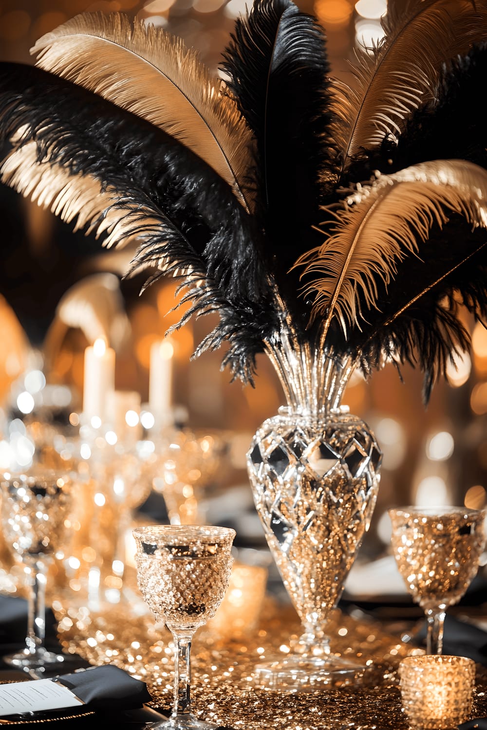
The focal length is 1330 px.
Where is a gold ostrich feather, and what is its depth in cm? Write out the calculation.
Position in the image: (153, 87)
Edges: (64, 23), (247, 150)
Size in the image = sqrt((247 - 64)^2 + (150 - 23)^2) = 223 px
Actual size ≈ 19.6 cm
Distance from the camera = focal length * actual size / size in the image = 1330 * 19.6 / 223 = 116.9 cm
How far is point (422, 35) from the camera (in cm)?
118.4
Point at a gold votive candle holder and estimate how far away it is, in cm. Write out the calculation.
Position in the image: (240, 602)
Edges: (223, 638), (257, 565)
Size in the image = sqrt((257 - 223)^2 + (638 - 565)^2) = 81 px
Actual size ≈ 7.8 cm
Distance from the camera = focal length * actual size / size in the image = 1330 * 7.8 / 81 = 128.1 cm
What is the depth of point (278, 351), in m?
1.201
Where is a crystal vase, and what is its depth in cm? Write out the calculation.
Position in the image: (314, 505)
Edges: (311, 347), (311, 689)
Size in the image = 689 - 347 = 342 px
Actual size ≈ 29.8 cm
Distance from the camera = focal length * actual size / size in the image = 1330 * 29.8 / 342 = 115.9 cm
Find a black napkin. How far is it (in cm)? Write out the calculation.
Position in the image: (106, 687)
Edges: (55, 677), (150, 696)
Size in the image = sqrt((150 - 55)^2 + (696 - 677)^2) = 97 px
Actual size ≈ 7.5 cm
Distance from the camera = focal length * actual size / size in the image = 1330 * 7.5 / 97 = 102.8 cm
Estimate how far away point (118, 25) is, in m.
1.161
